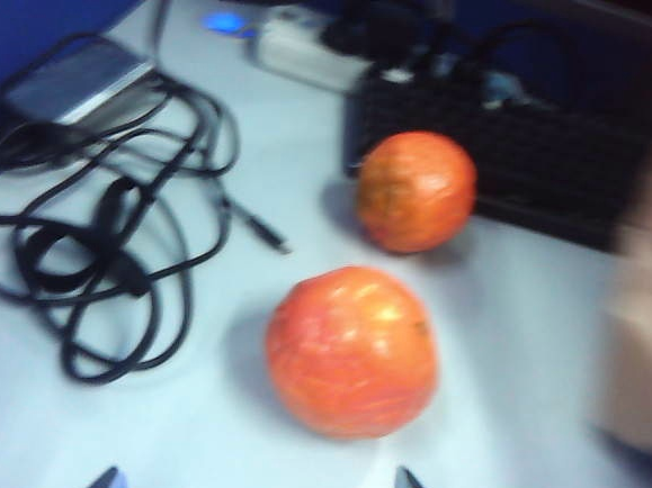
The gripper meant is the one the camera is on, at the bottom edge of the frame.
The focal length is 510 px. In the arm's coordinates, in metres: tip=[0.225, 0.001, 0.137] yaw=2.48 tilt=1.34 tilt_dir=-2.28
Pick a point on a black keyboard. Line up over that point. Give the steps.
Black keyboard: pixel (557, 169)
Where the gripper would land: below the image
Offset right in the image ≈ 0.226 m
Offset up in the image ≈ 0.315 m
Image right, in the arm's axes = (cos(yaw), sin(yaw)) = (cos(2.48), sin(2.48)) = (-0.789, 0.614)
Image up, in the arm's axes = (-sin(yaw), cos(yaw)) = (-0.614, -0.789)
Move = offset right · image right + offset up · image up = 0.226 · (-0.789, 0.614) + 0.315 · (-0.614, -0.789) = (-0.372, -0.110) m
Target = tip + move = (0.225, 0.001) + (-0.372, -0.110) = (-0.147, -0.109) m
Length of the move = √((-0.372)² + (-0.110)²) = 0.388 m
Already lined up (within 0.02 m)? 0.388 ≥ 0.02, so no
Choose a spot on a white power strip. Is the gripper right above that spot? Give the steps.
White power strip: pixel (289, 50)
Where the gripper would land: below the image
Offset right in the image ≈ 0.002 m
Offset up in the image ≈ 0.432 m
Image right, in the arm's axes = (cos(yaw), sin(yaw)) = (cos(2.48), sin(2.48)) = (-0.789, 0.614)
Image up, in the arm's axes = (-sin(yaw), cos(yaw)) = (-0.614, -0.789)
Move = offset right · image right + offset up · image up = 0.002 · (-0.789, 0.614) + 0.432 · (-0.614, -0.789) = (-0.267, -0.340) m
Target = tip + move = (0.225, 0.001) + (-0.267, -0.340) = (-0.042, -0.339) m
Length of the move = √((-0.267)² + (-0.340)²) = 0.432 m
Lined up (within 0.02 m)? 0.432 ≥ 0.02, so no
